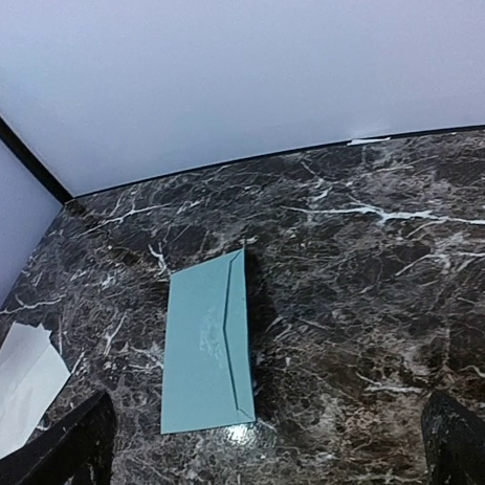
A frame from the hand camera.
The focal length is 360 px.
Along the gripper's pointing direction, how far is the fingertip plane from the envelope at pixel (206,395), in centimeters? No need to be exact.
17
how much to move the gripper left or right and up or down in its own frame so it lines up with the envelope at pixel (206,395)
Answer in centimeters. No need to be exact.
left: 6, then down: 21
